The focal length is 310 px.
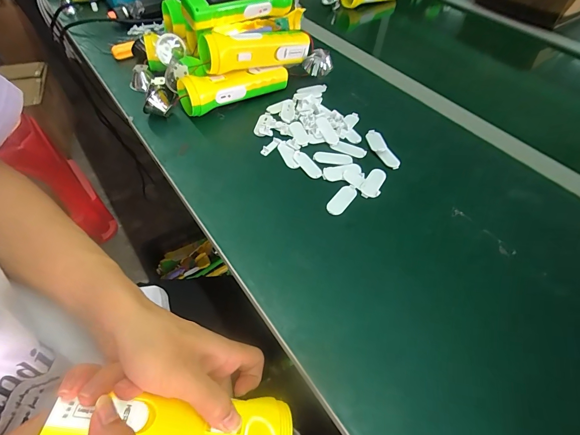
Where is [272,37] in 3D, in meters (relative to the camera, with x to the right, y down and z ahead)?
(-0.026, -0.262, 0.448)

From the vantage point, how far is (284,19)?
0.488 meters

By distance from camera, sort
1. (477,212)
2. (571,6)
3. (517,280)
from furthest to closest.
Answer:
1. (571,6)
2. (477,212)
3. (517,280)

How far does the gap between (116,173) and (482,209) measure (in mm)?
1731

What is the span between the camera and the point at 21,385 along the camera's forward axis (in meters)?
0.232

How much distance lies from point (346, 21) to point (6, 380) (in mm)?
924

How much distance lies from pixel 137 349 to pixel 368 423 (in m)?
0.179

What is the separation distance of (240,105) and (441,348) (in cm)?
41.0

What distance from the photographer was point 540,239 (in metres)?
0.337

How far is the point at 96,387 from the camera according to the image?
20.7cm

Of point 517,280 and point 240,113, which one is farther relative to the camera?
point 240,113

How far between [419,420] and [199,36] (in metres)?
0.495

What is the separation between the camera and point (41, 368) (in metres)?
0.225

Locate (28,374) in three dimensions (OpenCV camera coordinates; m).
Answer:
(-0.191, 0.114, 0.225)

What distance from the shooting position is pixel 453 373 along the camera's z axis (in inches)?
10.31

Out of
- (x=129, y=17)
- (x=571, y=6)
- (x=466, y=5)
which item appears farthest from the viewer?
(x=466, y=5)

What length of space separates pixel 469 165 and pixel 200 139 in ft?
1.184

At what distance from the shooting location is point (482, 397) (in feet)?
0.835

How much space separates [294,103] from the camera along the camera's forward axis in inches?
18.72

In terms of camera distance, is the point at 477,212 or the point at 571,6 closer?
the point at 477,212

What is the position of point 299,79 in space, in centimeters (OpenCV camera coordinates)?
(1.7, -23.4, 52.3)

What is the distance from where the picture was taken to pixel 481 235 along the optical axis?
34.2 cm

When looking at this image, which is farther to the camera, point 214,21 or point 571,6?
point 571,6
